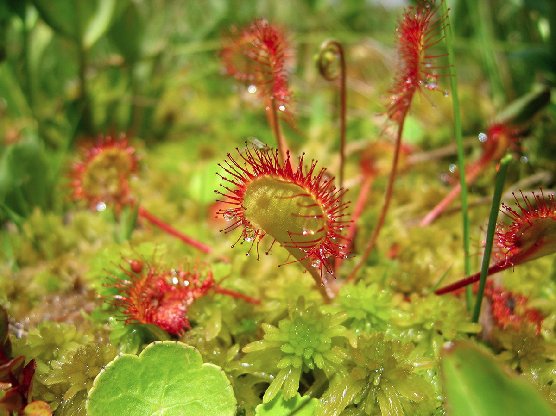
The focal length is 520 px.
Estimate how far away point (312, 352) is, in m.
0.06
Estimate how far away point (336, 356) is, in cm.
5.6
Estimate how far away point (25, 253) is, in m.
0.09
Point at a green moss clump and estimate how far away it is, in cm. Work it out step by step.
Location: (300, 347)
Opposite edges: (263, 369), (347, 316)
Span in the image = sqrt((347 - 263)^2 + (369 - 316)^2) = 99 px
Real span ≈ 1.1 cm
Depth = focal length * real span / span in the image = 520 * 1.1 / 99 = 5.8 cm
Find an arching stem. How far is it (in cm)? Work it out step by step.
Location: (386, 202)
Opposite edges: (350, 280), (407, 108)
Span in the image = sqrt((407 - 350)^2 + (280 - 108)^2) = 181 px
Real span ≈ 2.5 cm
Depth = focal length * real span / span in the image = 520 * 2.5 / 181 = 7.2 cm
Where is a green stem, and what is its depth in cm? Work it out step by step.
Location: (491, 231)
Opposite edges: (474, 321), (508, 154)
Span in the image = sqrt((508 - 474)^2 + (321 - 154)^2) = 170 px
Real span ≈ 1.7 cm
Depth = focal length * real span / span in the image = 520 * 1.7 / 170 = 5.2 cm
